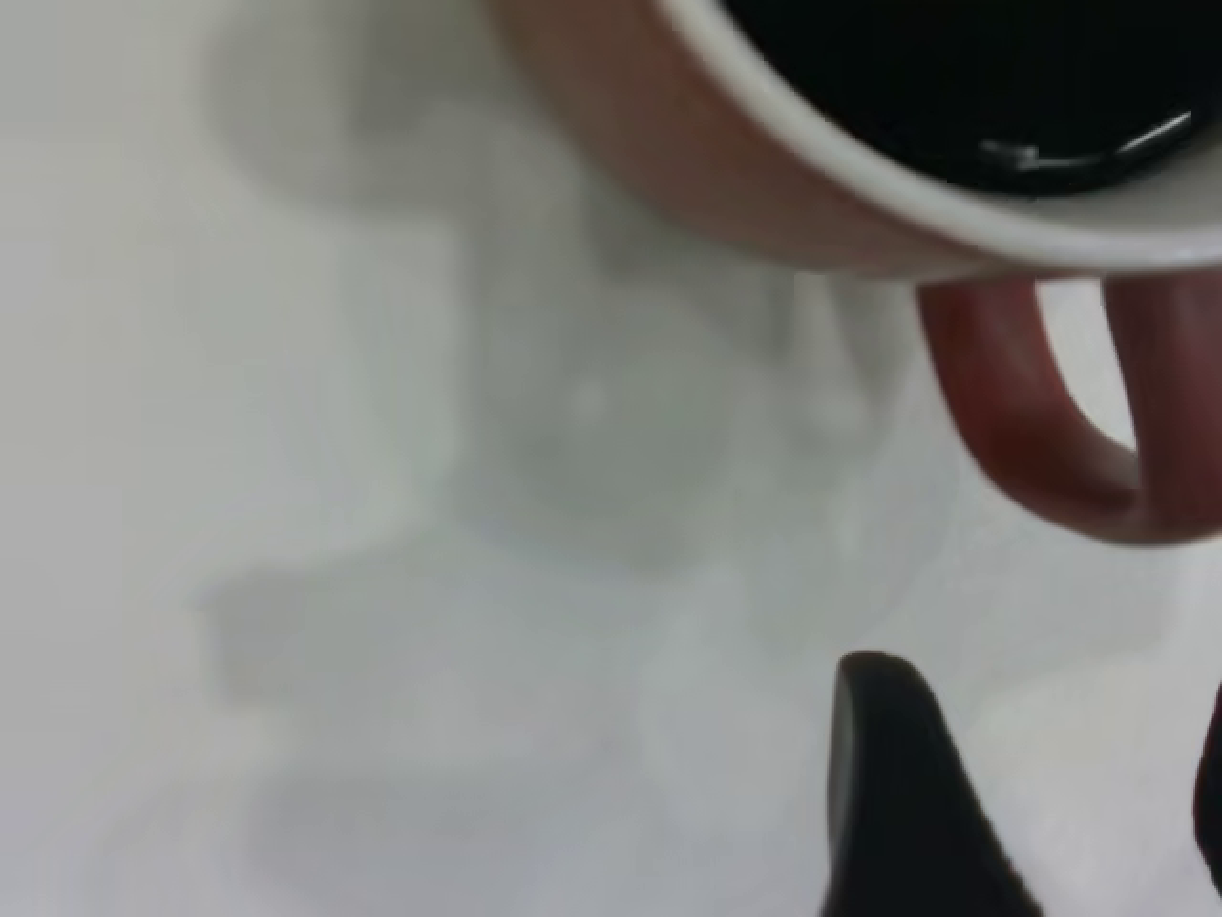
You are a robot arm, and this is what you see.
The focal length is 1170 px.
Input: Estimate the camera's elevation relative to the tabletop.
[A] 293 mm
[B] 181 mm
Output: [B] 181 mm
